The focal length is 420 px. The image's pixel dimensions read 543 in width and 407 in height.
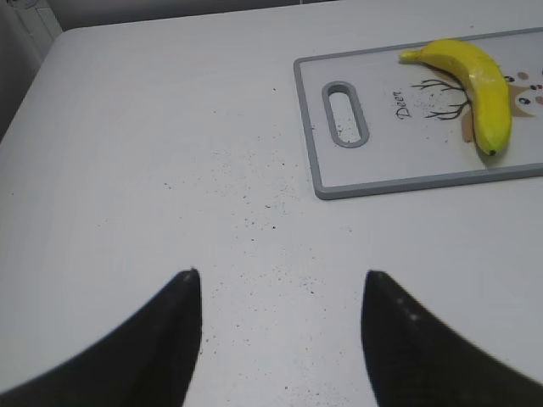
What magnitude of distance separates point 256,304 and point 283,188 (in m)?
0.12

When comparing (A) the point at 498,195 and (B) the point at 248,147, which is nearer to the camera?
(A) the point at 498,195

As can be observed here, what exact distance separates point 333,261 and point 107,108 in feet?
1.13

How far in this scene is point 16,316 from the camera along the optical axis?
14.18 inches

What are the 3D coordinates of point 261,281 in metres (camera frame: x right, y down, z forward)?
(-0.011, 0.078, 0.360)

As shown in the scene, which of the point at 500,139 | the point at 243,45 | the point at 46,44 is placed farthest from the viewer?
the point at 46,44

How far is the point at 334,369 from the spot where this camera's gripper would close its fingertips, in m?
0.22

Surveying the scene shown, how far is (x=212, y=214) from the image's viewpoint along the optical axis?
1.336ft

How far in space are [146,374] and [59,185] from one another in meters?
0.43

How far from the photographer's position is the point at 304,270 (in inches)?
14.25

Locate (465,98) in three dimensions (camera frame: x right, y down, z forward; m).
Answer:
(0.211, -0.102, 0.463)

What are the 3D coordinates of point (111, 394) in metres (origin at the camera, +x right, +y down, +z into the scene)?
(-0.024, 0.030, 0.062)

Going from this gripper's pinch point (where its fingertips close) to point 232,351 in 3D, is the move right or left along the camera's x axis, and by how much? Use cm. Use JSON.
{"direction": "left", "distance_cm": 3.5}

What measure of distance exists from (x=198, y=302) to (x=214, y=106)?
416 millimetres

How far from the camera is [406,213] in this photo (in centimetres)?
38.8

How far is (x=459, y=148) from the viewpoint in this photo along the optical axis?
1.379ft

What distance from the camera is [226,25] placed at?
0.61 metres

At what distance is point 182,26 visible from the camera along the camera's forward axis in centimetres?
62.1

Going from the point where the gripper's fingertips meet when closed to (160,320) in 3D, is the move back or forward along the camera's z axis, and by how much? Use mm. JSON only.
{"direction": "back", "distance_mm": 32}

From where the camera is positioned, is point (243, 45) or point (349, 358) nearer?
point (349, 358)

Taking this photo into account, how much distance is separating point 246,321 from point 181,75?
0.35m

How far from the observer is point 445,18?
57.3 cm

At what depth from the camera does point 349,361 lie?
0.31 meters

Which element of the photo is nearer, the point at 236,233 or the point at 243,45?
the point at 236,233

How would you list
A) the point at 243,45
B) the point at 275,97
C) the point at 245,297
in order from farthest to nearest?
the point at 243,45 > the point at 275,97 > the point at 245,297

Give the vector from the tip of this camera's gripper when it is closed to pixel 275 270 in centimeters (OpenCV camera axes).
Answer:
(-0.1, 3.7, 24.4)

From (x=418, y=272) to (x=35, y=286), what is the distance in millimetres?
337
